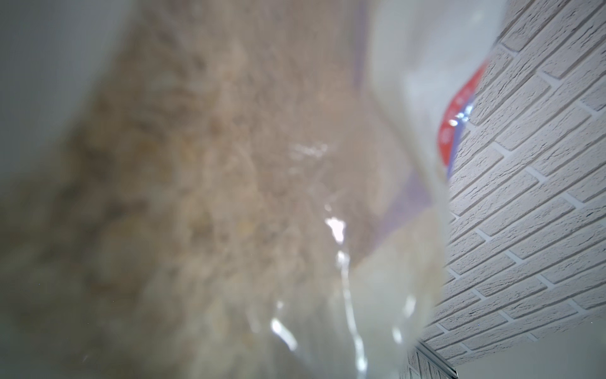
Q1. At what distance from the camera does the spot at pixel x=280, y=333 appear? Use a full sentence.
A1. The distance from the camera to the spot at pixel x=280, y=333 is 73 millimetres.

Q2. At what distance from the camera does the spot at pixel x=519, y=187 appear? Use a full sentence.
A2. The distance from the camera to the spot at pixel x=519, y=187 is 517 millimetres.

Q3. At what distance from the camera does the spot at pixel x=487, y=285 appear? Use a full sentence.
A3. The distance from the camera to the spot at pixel x=487, y=285 is 621 millimetres.

